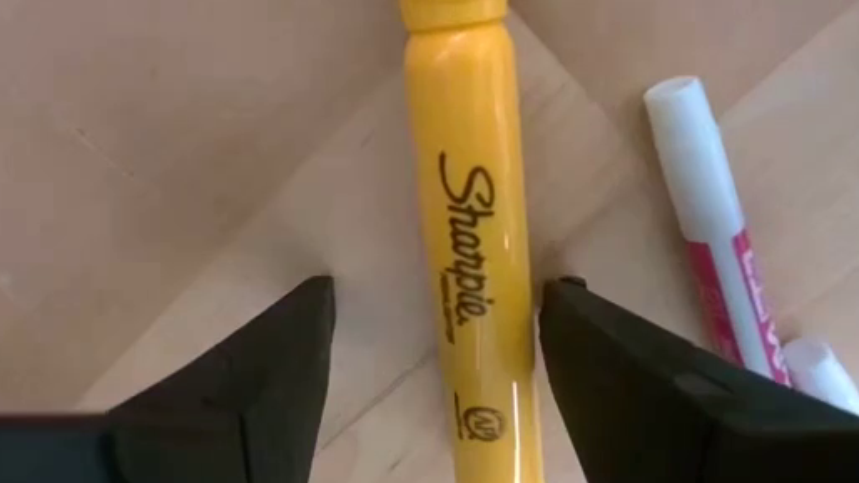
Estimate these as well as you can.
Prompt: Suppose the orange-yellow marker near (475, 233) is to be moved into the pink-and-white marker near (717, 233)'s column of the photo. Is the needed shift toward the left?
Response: no

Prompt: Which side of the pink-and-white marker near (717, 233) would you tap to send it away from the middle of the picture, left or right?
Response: left

